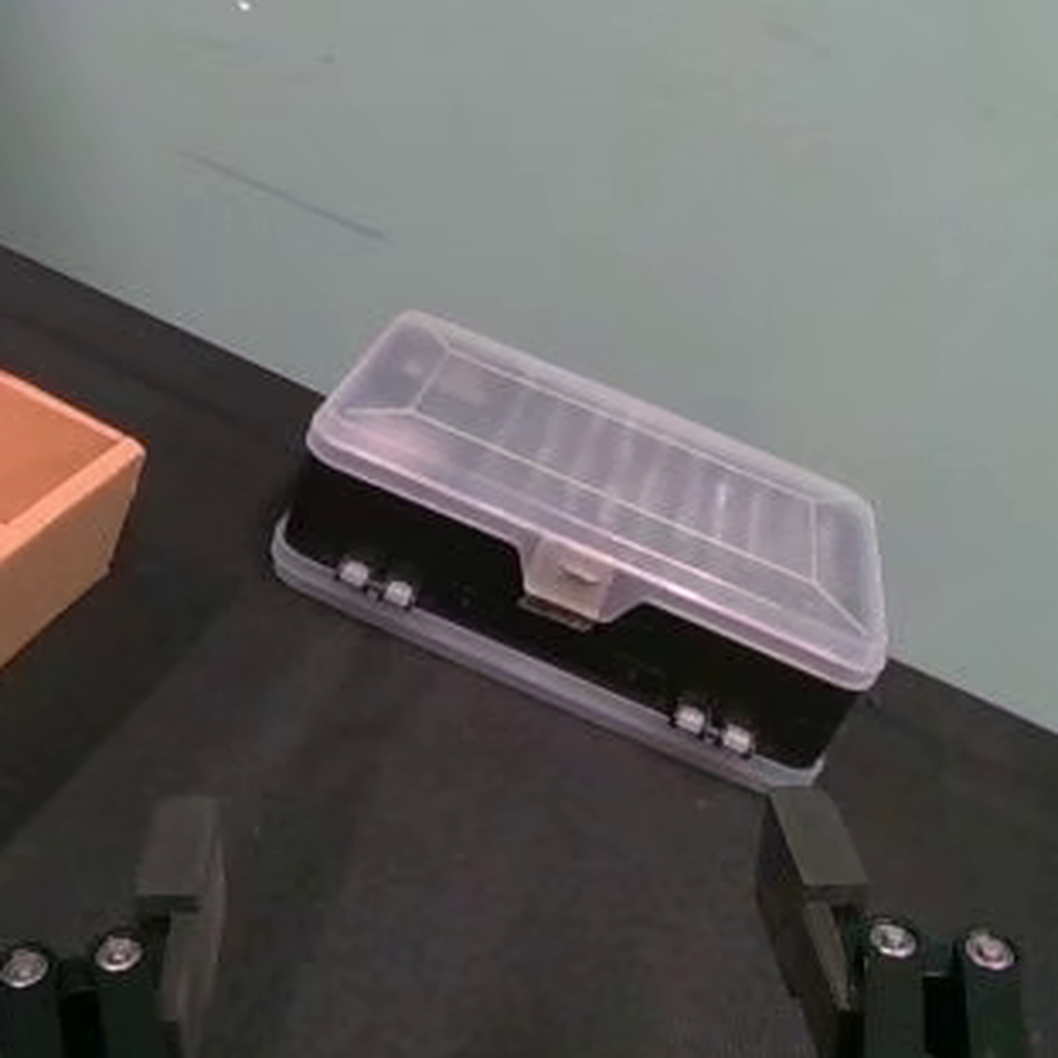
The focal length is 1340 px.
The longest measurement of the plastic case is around 0.150 m.
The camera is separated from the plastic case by 0.332 m.
